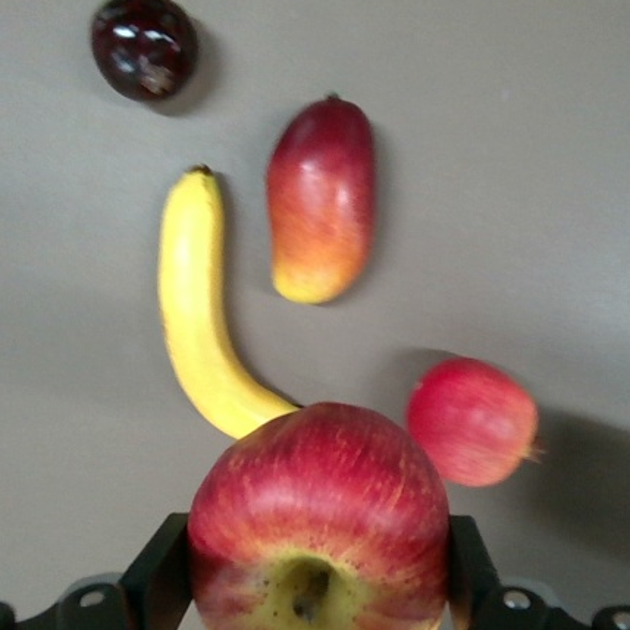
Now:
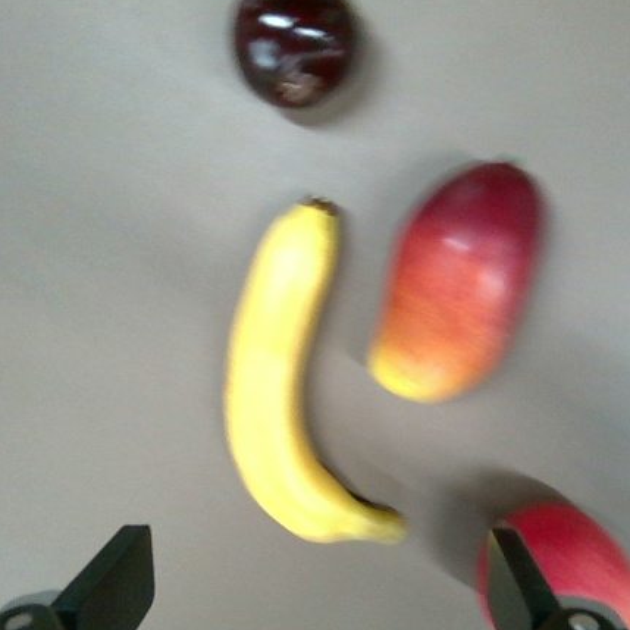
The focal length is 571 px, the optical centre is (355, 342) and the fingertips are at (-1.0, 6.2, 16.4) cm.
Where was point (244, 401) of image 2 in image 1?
[183, 345]
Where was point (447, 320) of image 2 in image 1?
[318, 226]
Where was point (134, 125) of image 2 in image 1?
[35, 149]
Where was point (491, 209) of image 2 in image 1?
[328, 133]
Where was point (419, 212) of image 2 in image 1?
[274, 151]
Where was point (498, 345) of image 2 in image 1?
[364, 236]
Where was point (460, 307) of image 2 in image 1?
[325, 213]
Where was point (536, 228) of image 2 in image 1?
[368, 140]
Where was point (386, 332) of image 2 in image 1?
[276, 251]
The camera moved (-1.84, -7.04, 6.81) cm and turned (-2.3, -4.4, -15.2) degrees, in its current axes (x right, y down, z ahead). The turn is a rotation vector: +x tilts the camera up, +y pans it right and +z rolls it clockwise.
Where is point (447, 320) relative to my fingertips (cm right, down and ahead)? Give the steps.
Same point in image 1: (318, 226)
Lens distortion: small
Without the rotation = (318, 226) rotated by (2.3, 4.4, 15.2) degrees = (396, 202)
Disparity in y = 202 - 320 = -118 px
Pixels from centre = 202 - 342 = -140 px
Depth = (focal length * move down - pixels from centre * move ahead) / disparity = (571 * (-7.04) - (-140) * 6.81) / (-118) = (-4019.84 - (-953.4)) / (-118) = -3066.44 / (-118) = 26.0 cm
Right of the camera = (x - centre x) * depth / focal length = (447 - 355) * 26.0 / 571 = 4.2 cm
Down from the camera = (y - centre y) * depth / focal length = (320 - 342) * 26.0 / 571 = -1.0 cm
Offset = (right, down, depth) - fingertips = (4.2, -1.0, 26.0) - (-1.0, 6.2, 16.4) = (5.2, -7.2, 9.6) cm
If I closed now, would that point be between the fingertips? no
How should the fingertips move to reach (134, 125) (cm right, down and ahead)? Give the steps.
Same point in image 1: (35, 149)
Lens distortion: small
Without the rotation = (35, 149) rotated by (2.3, 4.4, 15.2) degrees = (148, 60)
Disparity in y = 60 - 125 = -65 px
Pixels from centre = 60 - 342 = -282 px
Depth = (focal length * move down - pixels from centre * move ahead) / disparity = (571 * (-7.04) - (-282) * 6.81) / (-65) = (-4019.84 - (-1920.42)) / (-65) = -2099.42 / (-65) = 32.3 cm
Right of the camera: about -12.6 cm
Down from the camera: about -12.4 cm
Offset = (right, down, depth) - fingertips = (-12.6, -12.4, 32.3) - (-1.0, 6.2, 16.4) = (-11.6, -18.6, 15.9) cm
If I closed now, would that point be between the fingertips? no
